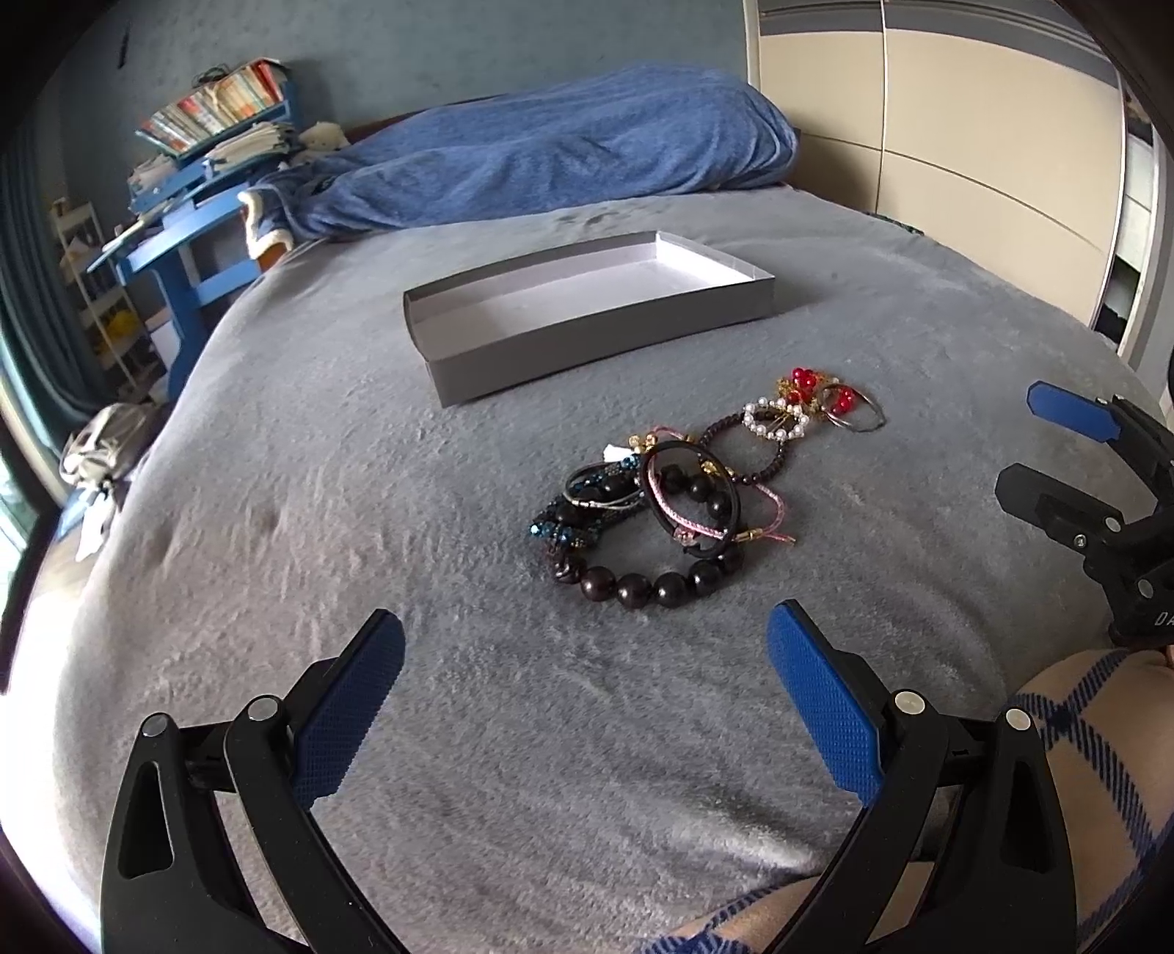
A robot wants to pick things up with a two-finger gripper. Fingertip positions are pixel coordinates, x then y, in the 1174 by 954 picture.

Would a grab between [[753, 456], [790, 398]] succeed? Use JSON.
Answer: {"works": false, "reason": "slips"}

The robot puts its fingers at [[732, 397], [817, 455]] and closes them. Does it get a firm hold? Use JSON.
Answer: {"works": true}

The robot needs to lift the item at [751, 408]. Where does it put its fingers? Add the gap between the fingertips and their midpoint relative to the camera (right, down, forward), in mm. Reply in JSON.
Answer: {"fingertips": [[724, 411], [824, 435]], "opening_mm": 62, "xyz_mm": [110, -37, 248]}

